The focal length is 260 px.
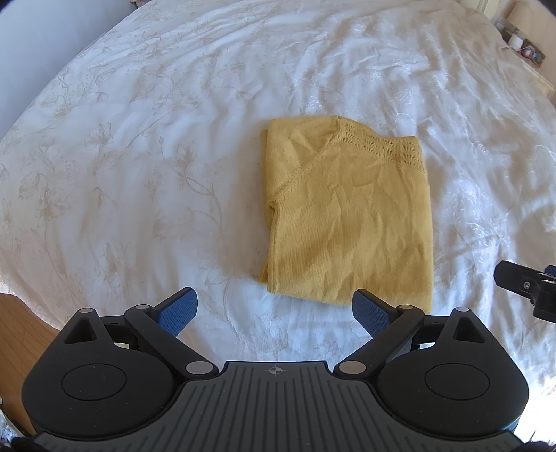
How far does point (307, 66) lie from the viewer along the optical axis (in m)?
0.427

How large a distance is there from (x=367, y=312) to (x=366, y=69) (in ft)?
1.648

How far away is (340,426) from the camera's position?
0.135ft

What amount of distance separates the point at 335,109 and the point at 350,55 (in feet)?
0.655

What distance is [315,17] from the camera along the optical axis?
532mm

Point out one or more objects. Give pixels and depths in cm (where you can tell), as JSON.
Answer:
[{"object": "wood floor", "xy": [21, 333]}, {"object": "white bedspread", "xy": [138, 156], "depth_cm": 34.8}, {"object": "yellow knit sweater", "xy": [347, 216], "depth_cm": 28.6}]

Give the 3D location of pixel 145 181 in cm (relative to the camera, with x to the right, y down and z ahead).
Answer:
(-18.3, -7.1, 32.8)

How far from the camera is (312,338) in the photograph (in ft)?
0.840

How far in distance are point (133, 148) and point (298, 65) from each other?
0.341 m

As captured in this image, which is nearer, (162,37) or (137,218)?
(137,218)

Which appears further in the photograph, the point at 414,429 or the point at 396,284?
the point at 396,284

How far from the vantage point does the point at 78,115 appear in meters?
0.386

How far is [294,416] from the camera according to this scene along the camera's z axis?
4.5cm

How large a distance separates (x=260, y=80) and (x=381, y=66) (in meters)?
0.264

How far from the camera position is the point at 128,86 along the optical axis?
41.4 centimetres

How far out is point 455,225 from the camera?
29.1 centimetres

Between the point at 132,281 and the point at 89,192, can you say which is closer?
the point at 132,281

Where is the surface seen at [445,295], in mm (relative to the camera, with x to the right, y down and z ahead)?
(209, 78, 260)
